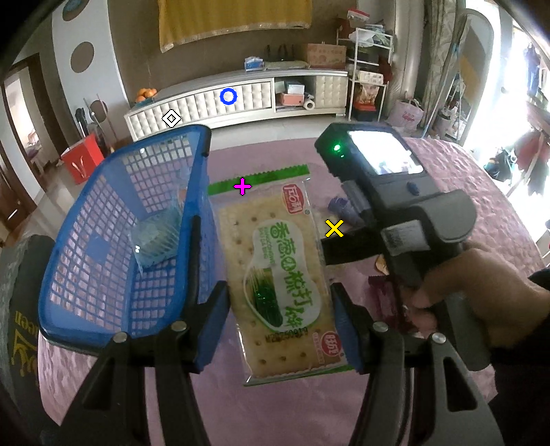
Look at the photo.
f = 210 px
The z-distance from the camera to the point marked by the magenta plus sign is 127 mm.
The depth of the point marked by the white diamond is 1244 mm.
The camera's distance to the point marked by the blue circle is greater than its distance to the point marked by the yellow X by 970 mm.
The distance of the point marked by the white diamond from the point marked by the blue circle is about 454 mm.
